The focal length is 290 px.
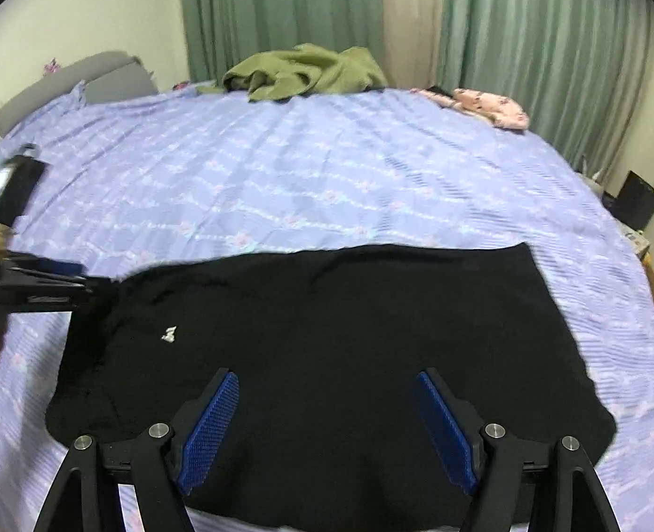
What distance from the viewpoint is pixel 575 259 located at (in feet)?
1.111

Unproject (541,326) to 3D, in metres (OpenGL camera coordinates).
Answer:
(0.226, -0.058, -0.240)

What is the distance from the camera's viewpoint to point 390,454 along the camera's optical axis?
0.167 meters

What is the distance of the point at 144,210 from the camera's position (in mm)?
366

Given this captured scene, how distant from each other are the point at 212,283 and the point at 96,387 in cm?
15.7

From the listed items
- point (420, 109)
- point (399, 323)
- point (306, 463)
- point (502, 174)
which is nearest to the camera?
point (306, 463)

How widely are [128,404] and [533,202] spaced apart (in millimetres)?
643

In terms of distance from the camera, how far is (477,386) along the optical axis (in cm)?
20.2

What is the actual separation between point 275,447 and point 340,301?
13.5 centimetres

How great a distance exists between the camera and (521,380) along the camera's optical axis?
0.203 m

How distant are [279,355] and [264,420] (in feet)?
0.176

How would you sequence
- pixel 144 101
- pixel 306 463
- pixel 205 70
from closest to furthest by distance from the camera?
pixel 306 463 < pixel 144 101 < pixel 205 70

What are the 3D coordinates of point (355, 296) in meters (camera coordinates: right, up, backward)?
(0.026, -0.027, -0.260)

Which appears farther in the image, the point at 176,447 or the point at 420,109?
the point at 420,109

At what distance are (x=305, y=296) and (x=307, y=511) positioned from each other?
0.579ft

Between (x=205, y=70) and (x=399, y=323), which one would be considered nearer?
(x=399, y=323)

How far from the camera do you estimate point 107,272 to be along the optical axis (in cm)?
29.0

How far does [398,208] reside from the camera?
365 millimetres

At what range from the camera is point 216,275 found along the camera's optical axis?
0.271m

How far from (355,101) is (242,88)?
0.510 meters

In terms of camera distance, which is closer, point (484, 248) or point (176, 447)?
point (176, 447)

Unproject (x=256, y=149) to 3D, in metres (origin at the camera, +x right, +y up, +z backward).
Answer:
(-0.124, 0.207, -0.475)

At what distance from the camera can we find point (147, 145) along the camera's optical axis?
0.579 meters
